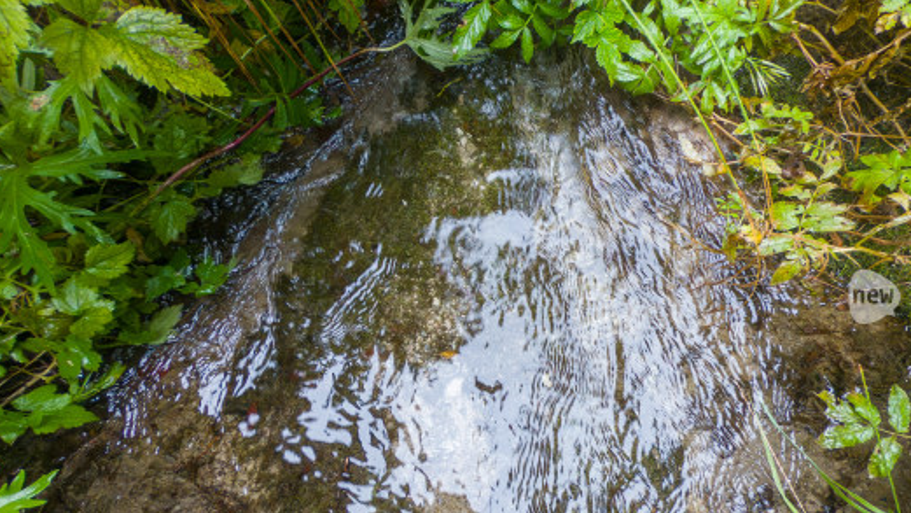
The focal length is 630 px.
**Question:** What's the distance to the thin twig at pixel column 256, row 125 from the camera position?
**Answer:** I'd say 49.7 centimeters.

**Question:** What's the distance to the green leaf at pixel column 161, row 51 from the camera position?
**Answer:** I'd say 35.7 centimeters.

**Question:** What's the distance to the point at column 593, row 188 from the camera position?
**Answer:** I'd say 50.8 centimeters.

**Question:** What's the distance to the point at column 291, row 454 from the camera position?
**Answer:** I'd say 47.0 centimeters.

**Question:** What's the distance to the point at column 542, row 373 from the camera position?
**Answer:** I'd say 48.9 centimeters.

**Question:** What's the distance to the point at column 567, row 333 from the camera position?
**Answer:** I'd say 49.3 centimeters.

